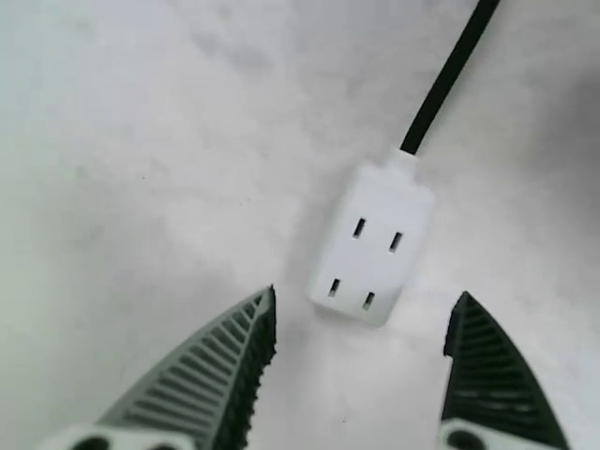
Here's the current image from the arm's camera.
Q: How far is the white outlet socket located at <368, 245> located from the surface at <113, 272>?
A: Estimated: 11.0 cm.
Q: Report the depth difference of the surface at <113, 272> with respect to the surface at <235, 353>.
A: 8.3 cm, approximately.
Q: Camera distance of the white outlet socket located at <368, 245>?
A: It's about 15.0 cm away.
Q: Which is nearer in depth, the surface at <81, 30> or the surface at <583, 16>?
A: I'd say the surface at <583, 16>.
